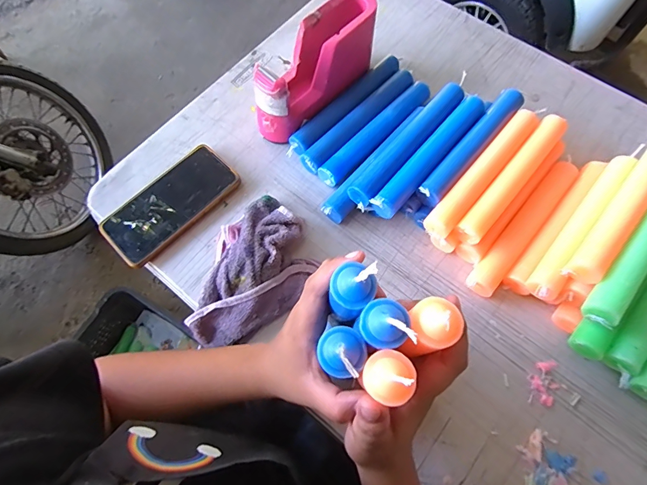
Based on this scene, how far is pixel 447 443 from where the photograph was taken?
37.5 centimetres

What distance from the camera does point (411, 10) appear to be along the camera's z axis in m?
0.60

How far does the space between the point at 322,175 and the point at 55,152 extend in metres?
1.02

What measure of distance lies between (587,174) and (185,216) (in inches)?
18.68

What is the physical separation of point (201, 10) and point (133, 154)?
1388mm

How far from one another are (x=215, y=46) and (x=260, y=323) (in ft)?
5.01

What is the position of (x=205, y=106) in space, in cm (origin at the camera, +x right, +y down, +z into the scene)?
(-16.5, -18.9, 52.0)

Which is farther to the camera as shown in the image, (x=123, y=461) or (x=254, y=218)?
(x=254, y=218)

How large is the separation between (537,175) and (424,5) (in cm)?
34.2

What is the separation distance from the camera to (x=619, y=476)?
0.38 meters

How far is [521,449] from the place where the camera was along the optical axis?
37.3 centimetres

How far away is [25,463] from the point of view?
0.616 ft

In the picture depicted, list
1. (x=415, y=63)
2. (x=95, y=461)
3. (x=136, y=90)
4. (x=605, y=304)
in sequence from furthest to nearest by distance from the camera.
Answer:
(x=136, y=90)
(x=415, y=63)
(x=605, y=304)
(x=95, y=461)

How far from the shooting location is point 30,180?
3.206 ft

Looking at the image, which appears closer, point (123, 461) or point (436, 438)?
point (123, 461)

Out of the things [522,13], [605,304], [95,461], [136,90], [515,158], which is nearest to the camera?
[95,461]

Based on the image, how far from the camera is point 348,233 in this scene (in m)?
0.45

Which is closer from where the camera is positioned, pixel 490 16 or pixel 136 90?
pixel 490 16

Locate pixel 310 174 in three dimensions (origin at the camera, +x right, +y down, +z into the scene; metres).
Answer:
(-0.018, -0.086, 0.482)

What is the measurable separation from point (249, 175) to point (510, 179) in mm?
303

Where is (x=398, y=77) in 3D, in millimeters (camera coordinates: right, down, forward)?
(99, -221, 517)

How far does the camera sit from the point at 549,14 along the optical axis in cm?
112.0

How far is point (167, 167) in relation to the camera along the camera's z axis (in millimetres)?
471
